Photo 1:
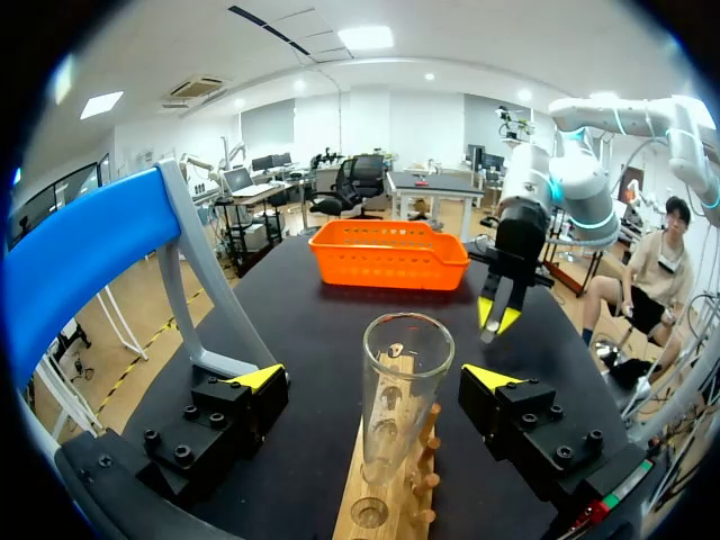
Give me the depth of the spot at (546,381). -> 24.1 cm.
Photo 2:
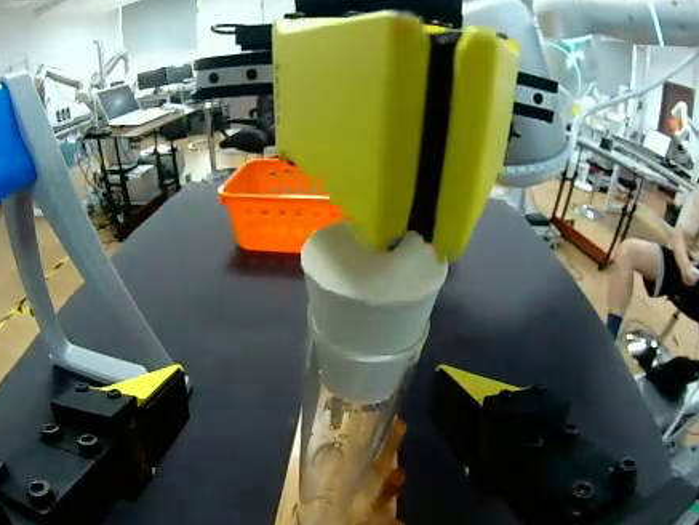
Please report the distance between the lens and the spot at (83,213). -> 16.2 cm.
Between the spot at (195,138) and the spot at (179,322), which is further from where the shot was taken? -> The spot at (195,138).
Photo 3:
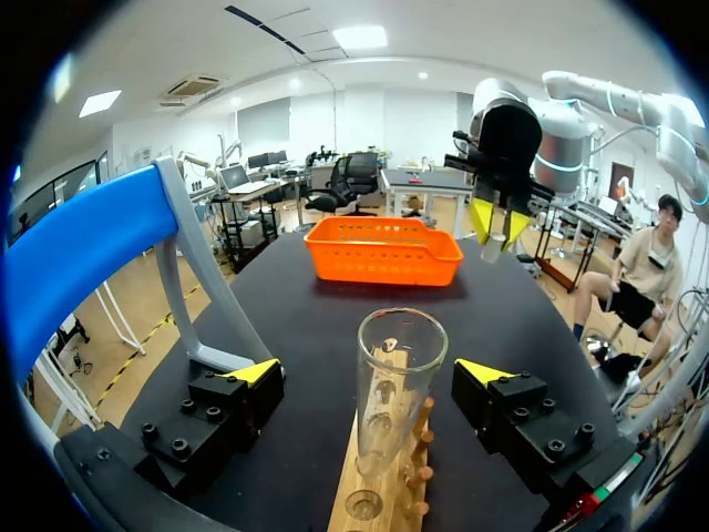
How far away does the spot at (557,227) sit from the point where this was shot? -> 294.8 cm.
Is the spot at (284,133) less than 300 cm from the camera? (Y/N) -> N.
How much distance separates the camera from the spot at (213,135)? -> 398.5 cm.
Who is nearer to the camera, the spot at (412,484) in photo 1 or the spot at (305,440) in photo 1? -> The spot at (412,484) in photo 1.
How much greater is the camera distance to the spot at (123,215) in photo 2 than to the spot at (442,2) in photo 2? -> 186.2 cm.
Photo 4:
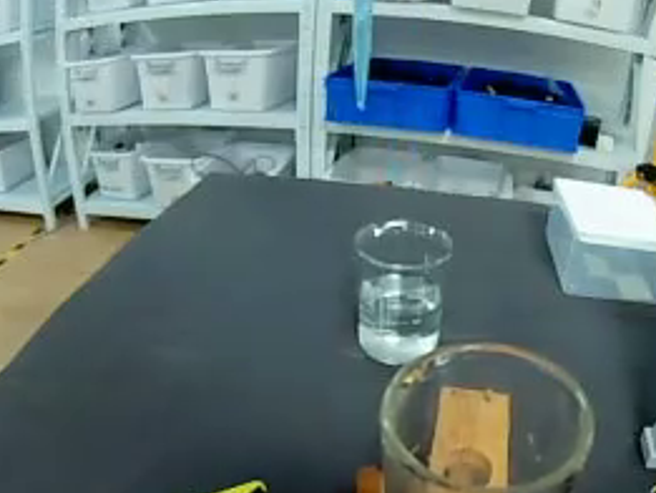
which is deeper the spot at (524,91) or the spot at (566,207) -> The spot at (524,91).
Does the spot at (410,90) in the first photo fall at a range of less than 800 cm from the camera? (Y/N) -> Y.
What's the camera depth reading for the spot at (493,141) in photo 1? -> 409.1 cm.
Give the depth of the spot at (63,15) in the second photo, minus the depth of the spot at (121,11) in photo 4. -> 75.3 cm.
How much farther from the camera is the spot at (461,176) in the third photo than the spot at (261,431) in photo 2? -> 424.2 cm.
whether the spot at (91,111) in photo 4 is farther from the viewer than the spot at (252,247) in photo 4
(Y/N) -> Y.
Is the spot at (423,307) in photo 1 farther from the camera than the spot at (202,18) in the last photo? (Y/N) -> N.
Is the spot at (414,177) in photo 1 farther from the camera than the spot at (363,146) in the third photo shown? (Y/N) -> N.
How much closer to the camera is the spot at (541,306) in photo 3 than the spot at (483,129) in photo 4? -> 124.9 cm.
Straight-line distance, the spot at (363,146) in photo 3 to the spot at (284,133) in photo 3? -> 202.8 cm.
